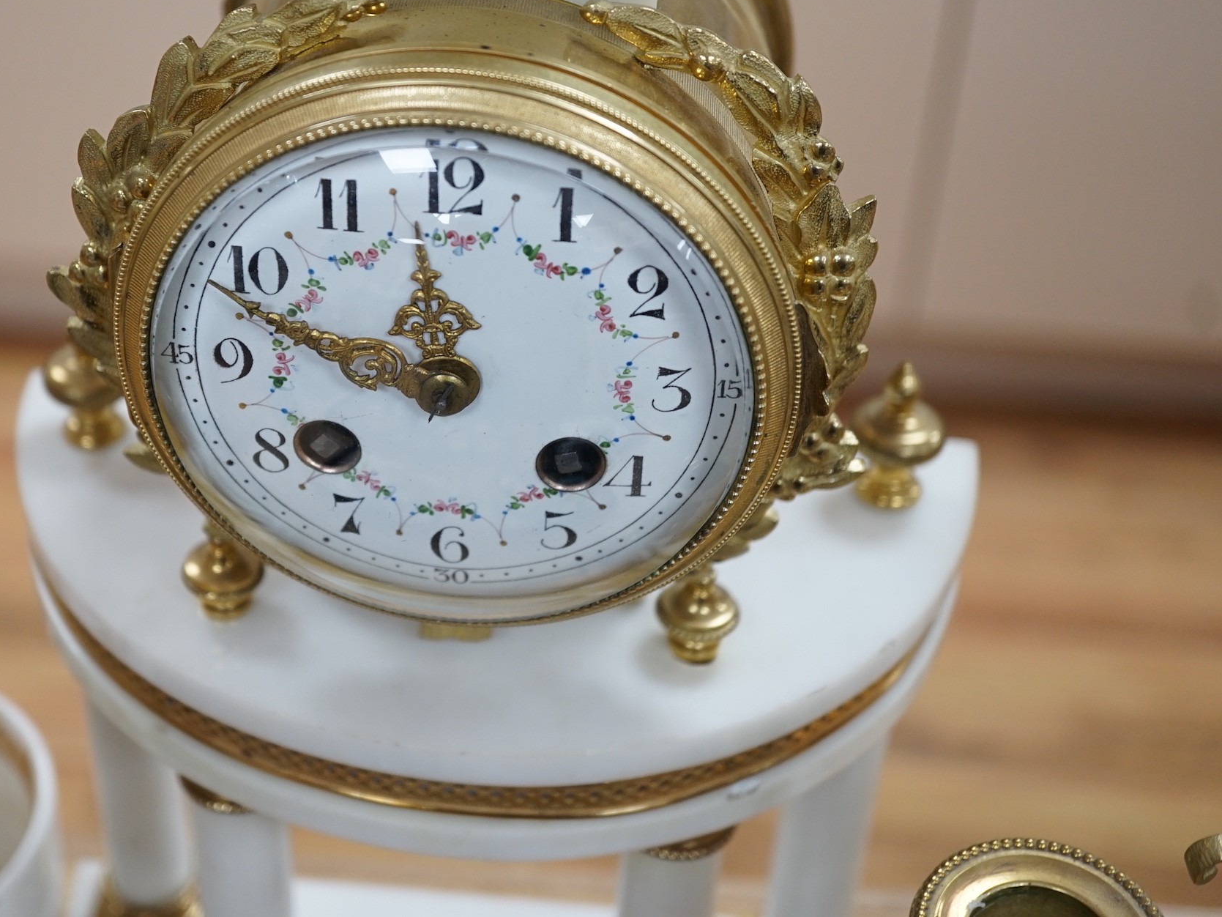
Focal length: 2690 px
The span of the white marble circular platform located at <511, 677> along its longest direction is 149 millimeters.
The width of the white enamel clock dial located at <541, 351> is 90 millimeters.
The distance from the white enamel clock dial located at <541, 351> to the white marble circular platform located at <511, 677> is 74 millimeters.
